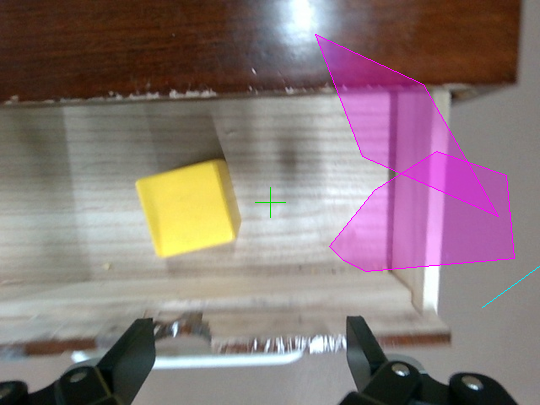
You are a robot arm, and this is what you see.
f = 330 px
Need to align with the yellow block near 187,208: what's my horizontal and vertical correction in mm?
39 to the left, 53 up
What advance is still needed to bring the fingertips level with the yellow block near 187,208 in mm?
37
